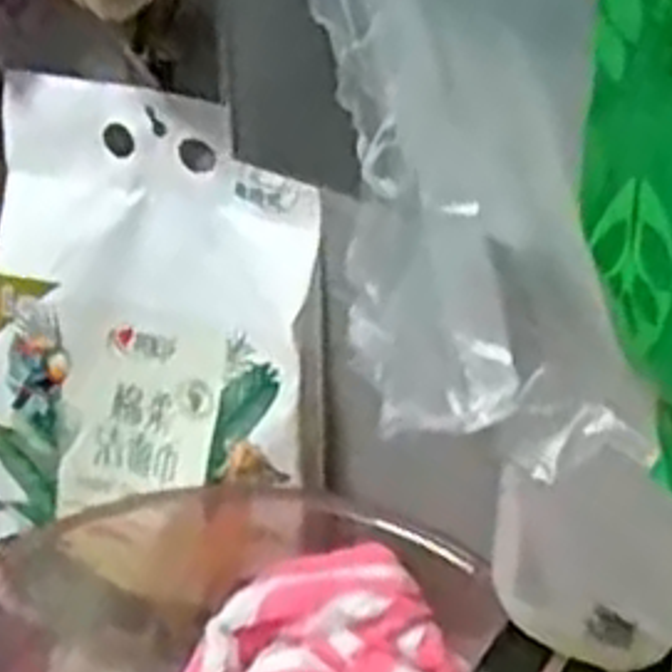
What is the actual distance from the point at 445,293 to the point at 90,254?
1.014 feet

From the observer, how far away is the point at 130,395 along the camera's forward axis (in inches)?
29.41

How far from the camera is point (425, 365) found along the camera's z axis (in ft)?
1.514

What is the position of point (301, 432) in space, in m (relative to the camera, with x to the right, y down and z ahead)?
(-0.018, 0.049, 0.727)

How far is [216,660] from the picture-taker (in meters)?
0.690

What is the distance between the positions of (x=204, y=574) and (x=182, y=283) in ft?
0.529

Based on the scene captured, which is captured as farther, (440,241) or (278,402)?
(278,402)

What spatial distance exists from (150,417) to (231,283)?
0.095m

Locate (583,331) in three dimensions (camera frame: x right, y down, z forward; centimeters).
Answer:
(7.8, -0.2, 45.4)

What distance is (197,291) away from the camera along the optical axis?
71.6 cm

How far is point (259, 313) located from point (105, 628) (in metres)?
0.218

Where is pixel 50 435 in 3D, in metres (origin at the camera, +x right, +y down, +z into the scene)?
(-0.154, 0.054, 0.759)

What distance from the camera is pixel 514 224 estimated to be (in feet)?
1.428

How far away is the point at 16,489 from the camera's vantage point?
2.526ft

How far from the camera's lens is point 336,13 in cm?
42.6

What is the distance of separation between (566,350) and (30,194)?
1.160ft

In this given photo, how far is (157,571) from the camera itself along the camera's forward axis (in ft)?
2.498

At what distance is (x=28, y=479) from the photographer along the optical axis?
2.521ft

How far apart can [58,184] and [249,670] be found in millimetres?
259
